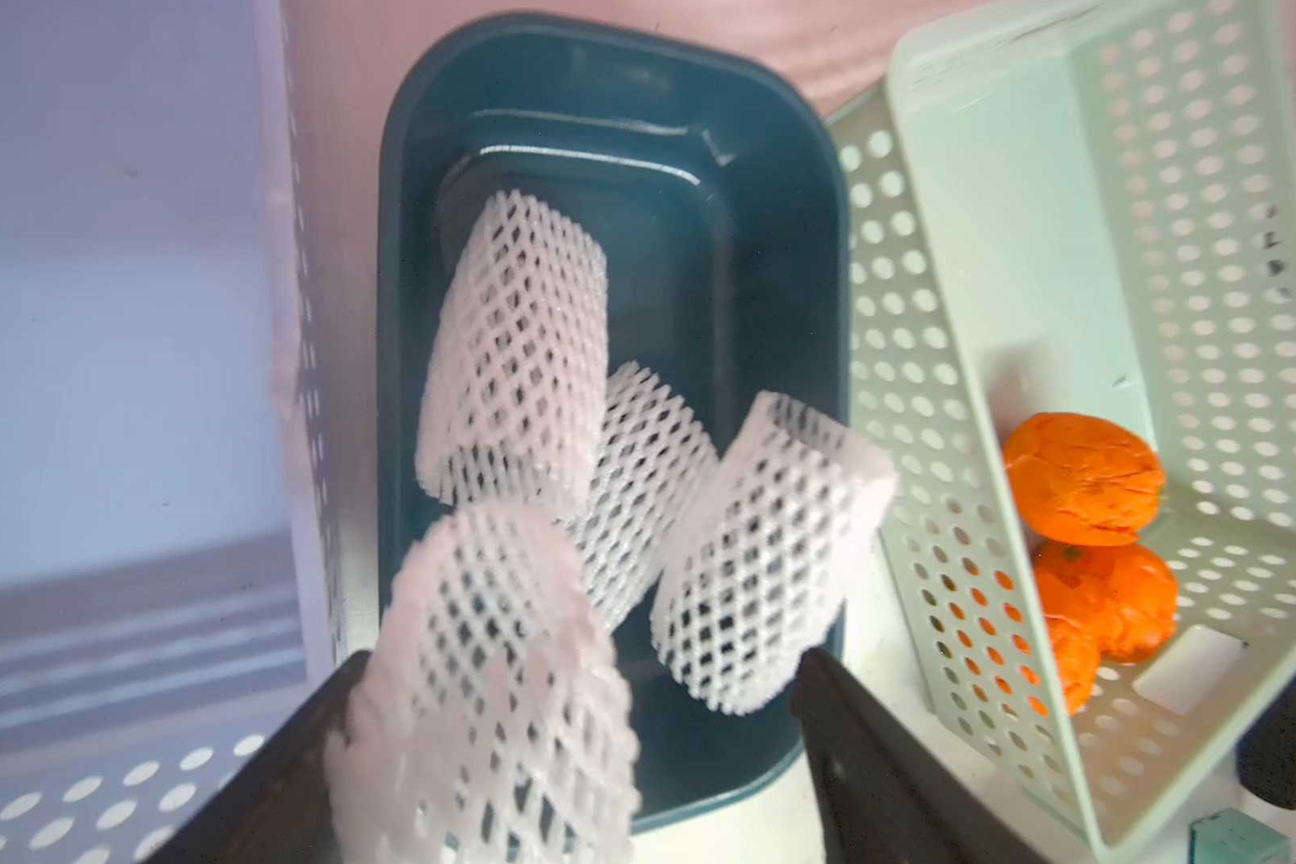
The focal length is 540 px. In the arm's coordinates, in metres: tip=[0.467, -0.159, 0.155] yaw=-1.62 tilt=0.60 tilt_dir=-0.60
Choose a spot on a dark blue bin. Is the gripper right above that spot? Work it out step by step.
Dark blue bin: pixel (658, 136)
Going straight down, the gripper lands at: (479, 519)
Offset right in the image ≈ 0.069 m
Offset up in the image ≈ 0.148 m
Image right, in the arm's axes = (cos(yaw), sin(yaw)) = (cos(-1.62), sin(-1.62)) = (-0.049, -0.999)
Image up, in the arm's axes = (-sin(yaw), cos(yaw)) = (0.999, -0.049)
Move = offset right × image right + offset up × image up = 0.069 × (-0.049, -0.999) + 0.148 × (0.999, -0.049) = (0.144, -0.076) m
Target = tip + move = (0.467, -0.159) + (0.144, -0.076) = (0.611, -0.235) m
Length of the move = √(0.144² + (-0.076)²) = 0.163 m
Lined up (within 0.02 m)? 0.163 ≥ 0.02, so no
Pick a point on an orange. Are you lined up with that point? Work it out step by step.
Orange: pixel (1086, 474)
Going straight down, the gripper lands at: (479, 519)
Offset right in the image ≈ 0.290 m
Offset up in the image ≈ 0.010 m
Image right, in the arm's axes = (cos(yaw), sin(yaw)) = (cos(-1.62), sin(-1.62)) = (-0.049, -0.999)
Image up, in the arm's axes = (-sin(yaw), cos(yaw)) = (0.999, -0.049)
Move = offset right × image right + offset up × image up = 0.290 × (-0.049, -0.999) + 0.010 × (0.999, -0.049) = (-0.004, -0.290) m
Target = tip + move = (0.467, -0.159) + (-0.004, -0.290) = (0.463, -0.449) m
Length of the move = √((-0.004)² + (-0.290)²) = 0.290 m
Lined up (within 0.02 m)? 0.290 ≥ 0.02, so no
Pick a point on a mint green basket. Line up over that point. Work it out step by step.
Mint green basket: pixel (1086, 243)
Going straight down, the gripper lands at: (479, 519)
Offset right in the image ≈ 0.376 m
Offset up in the image ≈ 0.137 m
Image right, in the arm's axes = (cos(yaw), sin(yaw)) = (cos(-1.62), sin(-1.62)) = (-0.049, -0.999)
Image up, in the arm's axes = (-sin(yaw), cos(yaw)) = (0.999, -0.049)
Move = offset right × image right + offset up × image up = 0.376 × (-0.049, -0.999) + 0.137 × (0.999, -0.049) = (0.118, -0.382) m
Target = tip + move = (0.467, -0.159) + (0.118, -0.382) = (0.585, -0.541) m
Length of the move = √(0.118² + (-0.382)²) = 0.400 m
Lined up before the move (within 0.02 m)? 0.400 ≥ 0.02, so no
